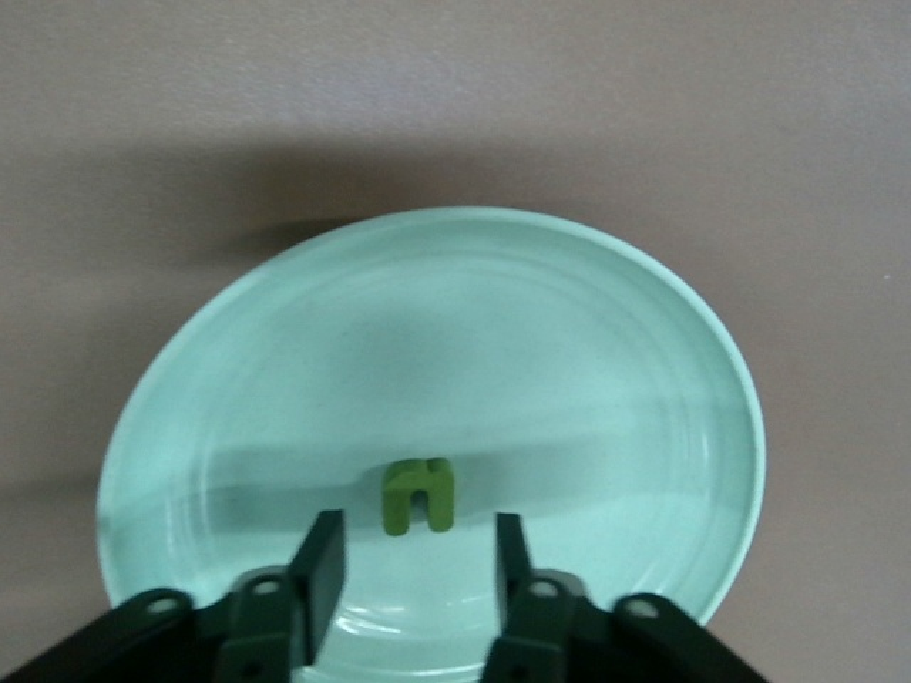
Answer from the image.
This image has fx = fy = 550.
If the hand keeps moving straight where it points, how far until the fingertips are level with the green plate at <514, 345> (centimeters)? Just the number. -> 1.0
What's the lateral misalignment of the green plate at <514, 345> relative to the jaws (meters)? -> right 0.028
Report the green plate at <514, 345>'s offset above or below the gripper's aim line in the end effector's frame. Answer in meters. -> up 0.059
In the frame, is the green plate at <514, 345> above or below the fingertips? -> above
